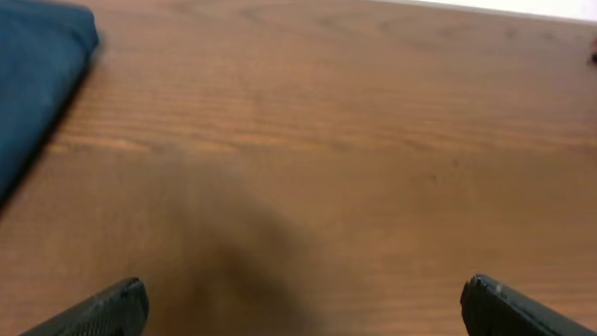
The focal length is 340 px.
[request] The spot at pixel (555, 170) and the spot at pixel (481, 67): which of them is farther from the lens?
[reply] The spot at pixel (481, 67).
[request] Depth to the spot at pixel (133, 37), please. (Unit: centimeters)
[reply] 38.0 cm.
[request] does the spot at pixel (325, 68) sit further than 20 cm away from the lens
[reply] Yes.
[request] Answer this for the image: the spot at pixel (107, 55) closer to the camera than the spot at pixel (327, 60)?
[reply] Yes.
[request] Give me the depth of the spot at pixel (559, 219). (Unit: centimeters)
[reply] 31.0 cm.
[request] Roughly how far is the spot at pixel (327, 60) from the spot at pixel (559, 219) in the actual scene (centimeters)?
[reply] 29.8 cm.
